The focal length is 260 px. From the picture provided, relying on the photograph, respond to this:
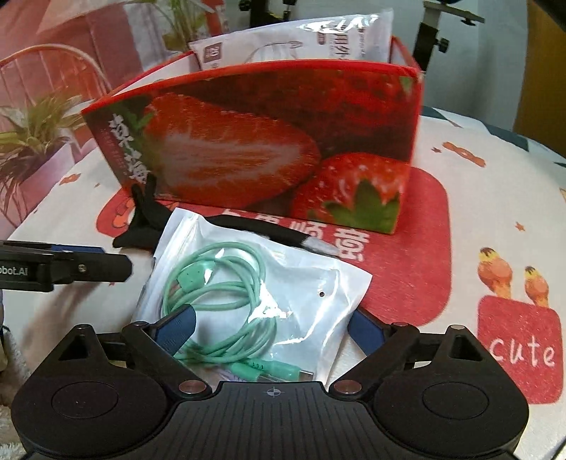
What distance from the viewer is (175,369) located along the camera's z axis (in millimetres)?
64

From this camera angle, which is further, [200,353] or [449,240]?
[449,240]

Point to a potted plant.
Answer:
[32,142]

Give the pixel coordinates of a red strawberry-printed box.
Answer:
(269,149)

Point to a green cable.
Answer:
[248,301]

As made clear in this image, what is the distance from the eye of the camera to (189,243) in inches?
7.17

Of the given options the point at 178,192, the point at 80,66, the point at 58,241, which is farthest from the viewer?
the point at 80,66

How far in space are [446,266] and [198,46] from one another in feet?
1.35

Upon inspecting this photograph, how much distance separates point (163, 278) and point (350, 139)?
149 mm

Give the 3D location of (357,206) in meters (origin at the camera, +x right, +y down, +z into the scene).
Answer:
(0.064, -0.030, 0.184)

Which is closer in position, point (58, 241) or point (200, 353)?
point (200, 353)

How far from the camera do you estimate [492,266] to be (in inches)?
6.10

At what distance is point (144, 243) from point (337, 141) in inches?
7.21

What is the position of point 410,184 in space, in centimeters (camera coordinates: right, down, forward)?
(13.6, -6.1, 22.7)

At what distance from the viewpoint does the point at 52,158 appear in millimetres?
376

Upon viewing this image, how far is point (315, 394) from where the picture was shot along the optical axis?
2.14 inches

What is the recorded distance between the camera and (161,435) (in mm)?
40

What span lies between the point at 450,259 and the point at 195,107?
0.22 meters

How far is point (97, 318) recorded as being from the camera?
0.19m

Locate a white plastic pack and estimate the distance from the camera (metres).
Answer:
[294, 39], 0.250 metres

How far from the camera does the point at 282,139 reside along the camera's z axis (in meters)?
0.16

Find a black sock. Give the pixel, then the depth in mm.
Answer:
(142,223), 230 mm
